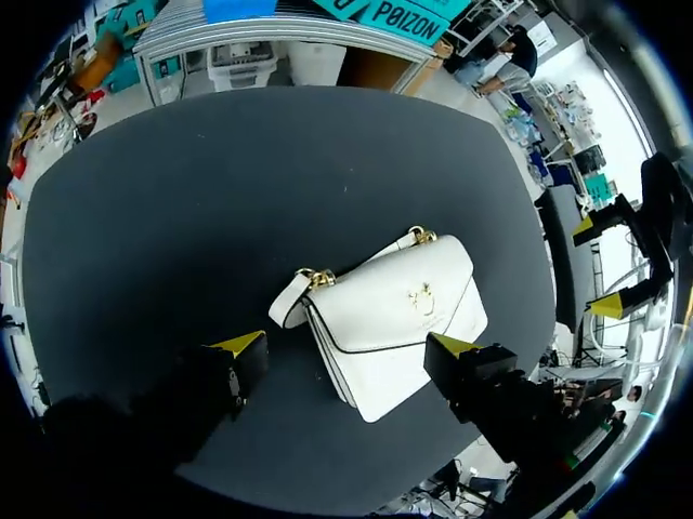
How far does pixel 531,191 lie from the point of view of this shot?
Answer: Somewhere near 227.7 cm.
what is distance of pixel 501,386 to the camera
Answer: Roughly 5.4 cm from the viewpoint.
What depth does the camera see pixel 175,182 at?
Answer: Around 19.8 cm.
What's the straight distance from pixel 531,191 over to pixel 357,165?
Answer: About 329.6 cm.
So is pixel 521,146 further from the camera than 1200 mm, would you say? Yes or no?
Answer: yes
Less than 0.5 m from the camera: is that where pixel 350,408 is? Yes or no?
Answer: yes
